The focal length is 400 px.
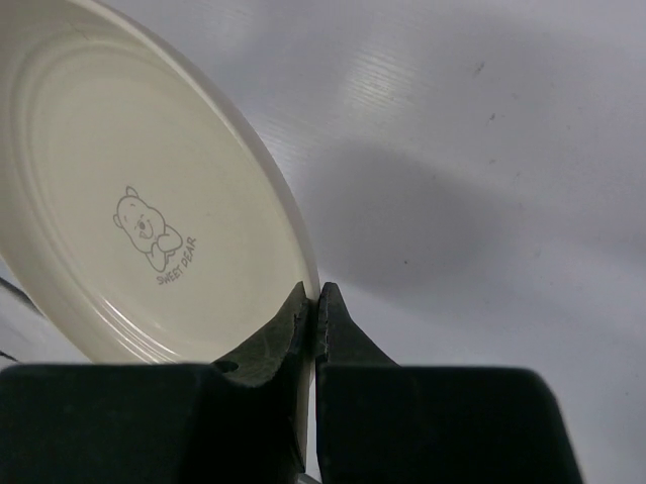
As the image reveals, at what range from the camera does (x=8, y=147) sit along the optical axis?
19.1 cm

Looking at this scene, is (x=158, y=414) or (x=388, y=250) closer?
(x=158, y=414)

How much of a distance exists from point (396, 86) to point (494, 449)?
293 mm

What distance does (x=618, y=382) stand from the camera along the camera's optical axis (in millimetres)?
279

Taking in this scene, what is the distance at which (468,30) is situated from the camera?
26.7 centimetres

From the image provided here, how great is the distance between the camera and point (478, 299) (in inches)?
11.80

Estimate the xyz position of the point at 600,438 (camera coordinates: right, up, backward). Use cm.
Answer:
(20.9, -14.8, -29.2)

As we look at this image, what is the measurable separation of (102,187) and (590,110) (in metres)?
0.290

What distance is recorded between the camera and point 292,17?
302mm

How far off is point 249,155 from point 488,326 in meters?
0.249

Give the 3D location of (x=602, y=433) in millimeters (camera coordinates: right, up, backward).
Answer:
(209, -144, -291)

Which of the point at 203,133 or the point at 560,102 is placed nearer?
the point at 203,133

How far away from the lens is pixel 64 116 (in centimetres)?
17.3

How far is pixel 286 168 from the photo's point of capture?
0.332 m

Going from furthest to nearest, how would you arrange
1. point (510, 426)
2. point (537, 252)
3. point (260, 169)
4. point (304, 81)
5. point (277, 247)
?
point (304, 81) → point (537, 252) → point (277, 247) → point (260, 169) → point (510, 426)

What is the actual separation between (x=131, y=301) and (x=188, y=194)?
8.6 cm

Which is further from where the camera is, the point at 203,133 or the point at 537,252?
the point at 537,252

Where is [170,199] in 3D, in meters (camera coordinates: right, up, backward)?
(-0.065, 0.018, -0.169)

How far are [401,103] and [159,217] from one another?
0.196 meters

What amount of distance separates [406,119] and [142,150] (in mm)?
195

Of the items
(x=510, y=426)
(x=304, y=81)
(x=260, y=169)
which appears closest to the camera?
(x=510, y=426)

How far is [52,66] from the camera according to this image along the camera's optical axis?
6.28 inches

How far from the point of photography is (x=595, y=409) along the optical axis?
0.289m
